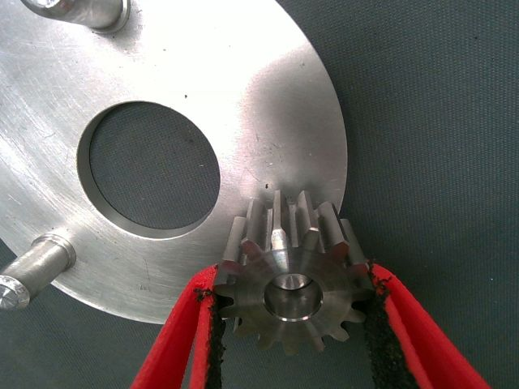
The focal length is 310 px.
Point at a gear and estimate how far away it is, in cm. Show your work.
Location: (293, 281)
Opposite edges: (225, 252), (370, 295)
Apparent span = sqrt((370 - 225)^2 + (295 - 252)^2) = 151 px
Actual span ≈ 3.9 cm
Depth = focal length * actual span / apparent span = 310 * 3.9 / 151 = 8.0 cm
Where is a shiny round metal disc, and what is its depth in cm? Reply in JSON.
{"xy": [253, 79], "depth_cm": 9.8}
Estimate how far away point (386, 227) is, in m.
0.123
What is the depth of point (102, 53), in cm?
9.5
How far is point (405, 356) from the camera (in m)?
0.065
